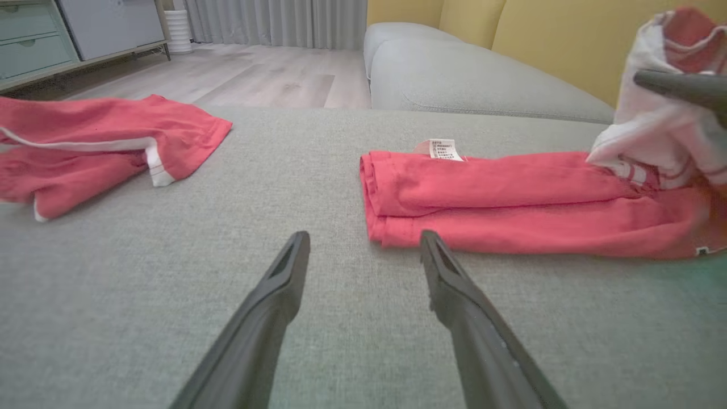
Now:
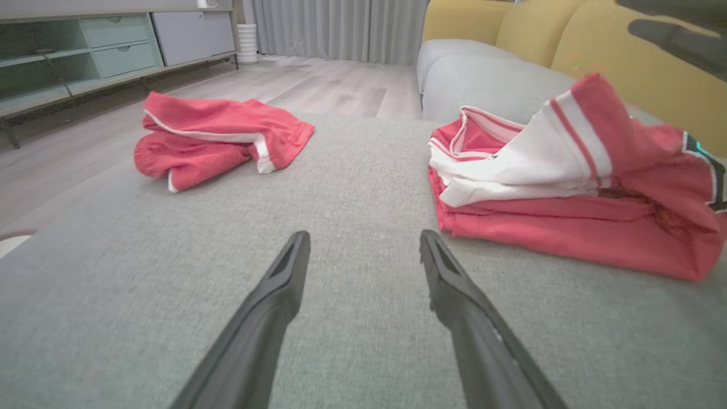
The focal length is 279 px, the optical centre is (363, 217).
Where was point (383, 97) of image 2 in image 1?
[331, 85]
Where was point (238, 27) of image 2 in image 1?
[166, 14]
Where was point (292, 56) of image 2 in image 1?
[232, 44]
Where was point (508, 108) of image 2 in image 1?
[450, 92]
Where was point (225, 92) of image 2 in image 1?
[155, 86]
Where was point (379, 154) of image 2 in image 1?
[305, 151]
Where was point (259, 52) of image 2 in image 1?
[193, 41]
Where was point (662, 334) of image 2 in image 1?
[612, 339]
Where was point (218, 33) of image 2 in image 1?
[142, 21]
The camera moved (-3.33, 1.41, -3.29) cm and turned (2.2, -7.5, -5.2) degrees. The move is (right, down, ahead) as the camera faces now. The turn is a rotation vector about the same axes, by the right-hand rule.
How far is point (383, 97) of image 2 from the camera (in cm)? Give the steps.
Match in image 1: (331, 85)
Lens distortion: small
Without the rotation = (331, 85) rotated by (-2.2, 7.5, 5.2) degrees = (379, 98)
Parallax in x = 379 − 383 = -4 px, too small to triangulate
Depth ≈ 200.5 cm
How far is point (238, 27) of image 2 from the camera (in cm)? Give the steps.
Match in image 1: (166, 14)
Lens distortion: too large to triangulate
Depth ≈ 259.7 cm
